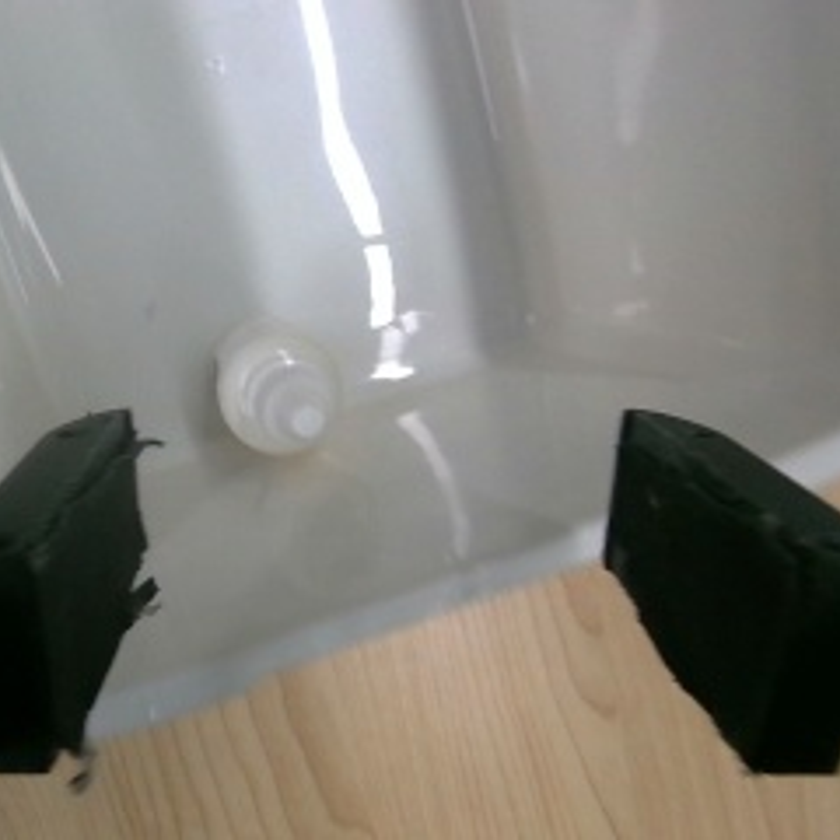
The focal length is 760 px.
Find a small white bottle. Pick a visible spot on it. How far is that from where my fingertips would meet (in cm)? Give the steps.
Where the fingertips would meet: at (373, 463), depth ≈ 11.2 cm
Small white bottle: at (274, 372), depth ≈ 23.2 cm
Forward = object depth − fingertip depth = 23.2 − 11.2 = 12.0 cm
Right of the fingertips ≈ -2.1 cm
Down from the fingertips ≈ -2.1 cm
Total distance = √(forward² + right² + down²) = √(12.0² + (-2.1)² + (-2.1)²) = 12.4 cm
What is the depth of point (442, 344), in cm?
24.2
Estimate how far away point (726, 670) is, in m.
0.076
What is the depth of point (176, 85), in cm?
21.8
